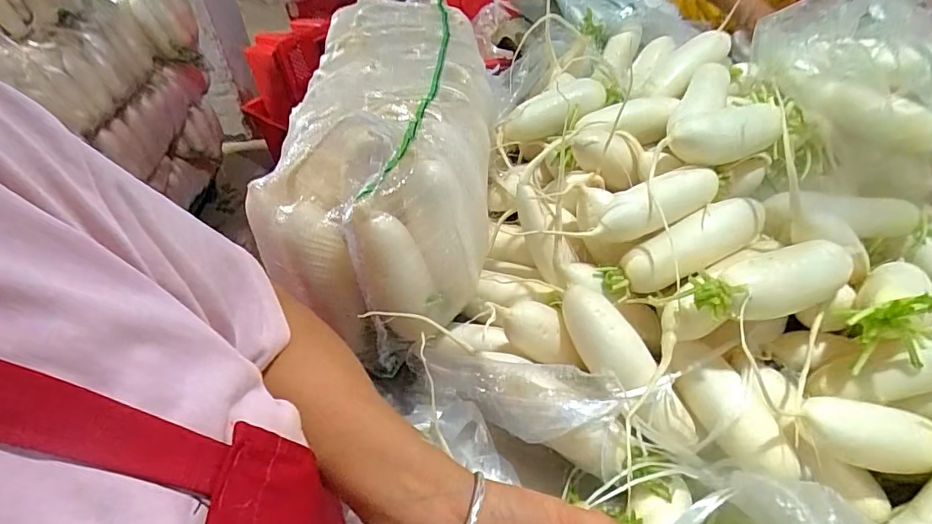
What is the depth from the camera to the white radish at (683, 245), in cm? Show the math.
Edge pixels: (626, 278), (763, 206)
Actual size across the view: about 16.5 cm
Apparent size = sqrt((763 - 626)^2 + (278 - 206)^2) = 155 px
Focal length: about 480 px
Depth = focal length * actual size / apparent size = 480 * 16.5 / 155 = 51.1 cm
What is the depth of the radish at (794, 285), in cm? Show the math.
Edge pixels: (733, 286), (845, 249)
Actual size across the view: about 10.7 cm
Apparent size = sqrt((845 - 733)^2 + (286 - 249)^2) = 118 px
Depth = focal length * actual size / apparent size = 480 * 10.7 / 118 = 43.5 cm
